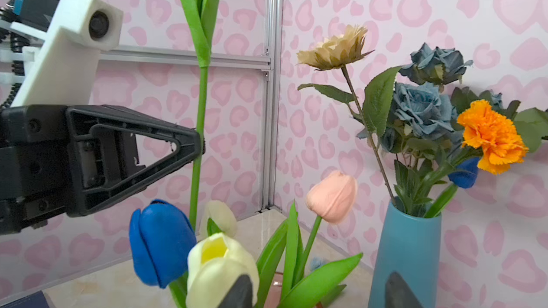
Should I tell a person facing the camera to turn to their left from the pink tulip located at (331, 195) to find the cream tulip located at (219, 267)? Answer: no
If a reach ended at the pink tulip located at (331, 195) instead of the blue tulip located at (160, 242), which way must the arm go to fix it, right or left? Answer: left
Suppose a radar at the camera lens pinged once. Would the echo off the blue tulip located at (160, 242) arrive after the echo off the pink tulip located at (331, 195)? Answer: no
If two balls were rolled at equal speed straight from the camera, one to the pink tulip located at (331, 195) and one to the blue tulip located at (160, 242), which object would be hit later, the pink tulip located at (331, 195) or the blue tulip located at (160, 242)? Answer: the pink tulip
